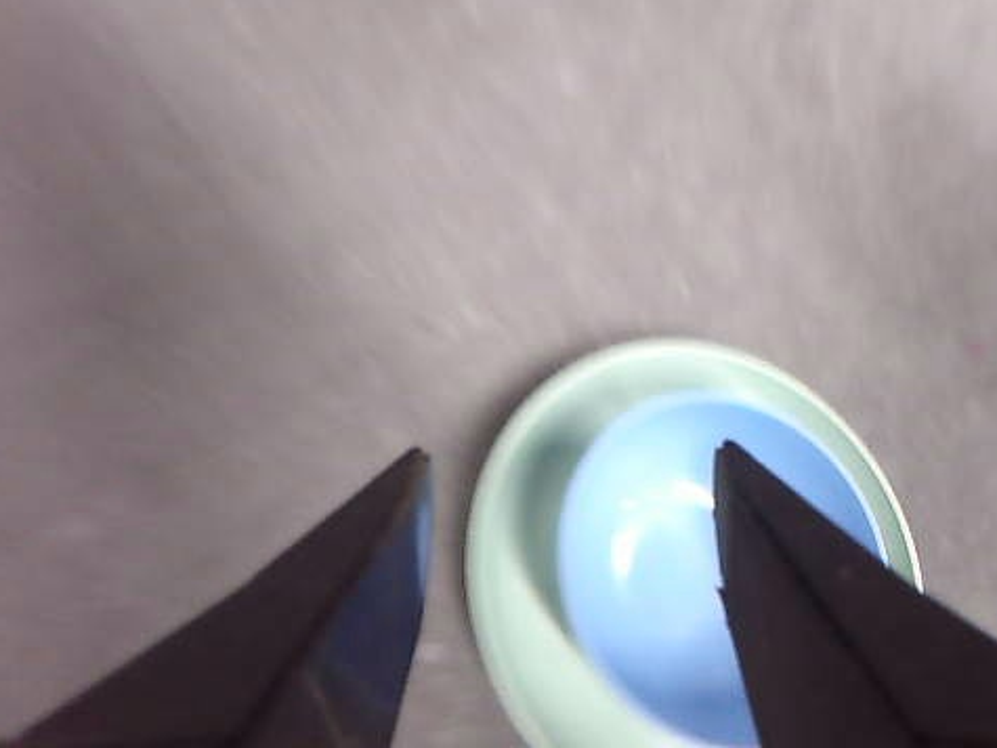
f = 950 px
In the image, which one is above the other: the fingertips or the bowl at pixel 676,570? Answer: the fingertips
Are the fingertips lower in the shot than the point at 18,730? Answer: no
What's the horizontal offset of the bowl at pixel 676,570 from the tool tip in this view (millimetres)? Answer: 43 to the right
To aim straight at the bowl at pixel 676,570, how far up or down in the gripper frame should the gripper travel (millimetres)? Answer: 210 down
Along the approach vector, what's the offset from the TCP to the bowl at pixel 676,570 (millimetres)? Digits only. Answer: 239
